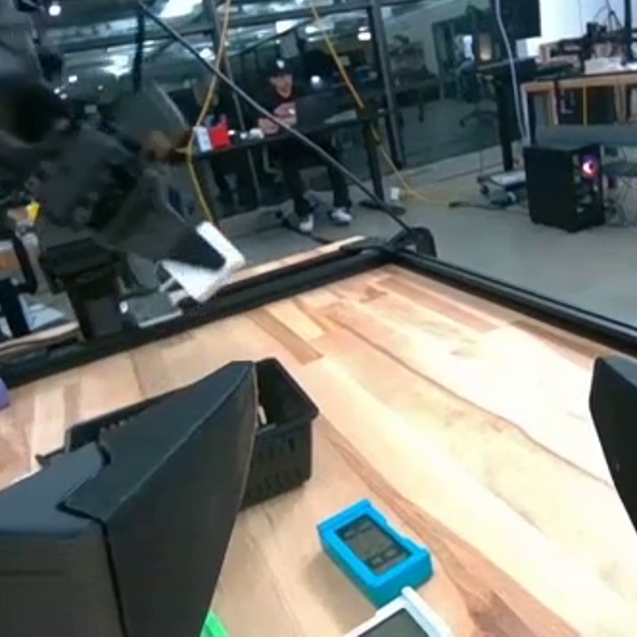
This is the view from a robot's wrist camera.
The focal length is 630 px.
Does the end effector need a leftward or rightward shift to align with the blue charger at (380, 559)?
left
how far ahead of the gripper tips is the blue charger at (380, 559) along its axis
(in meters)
0.159 meters
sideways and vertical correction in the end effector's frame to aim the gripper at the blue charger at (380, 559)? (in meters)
left by 0.011 meters, down by 0.190 meters
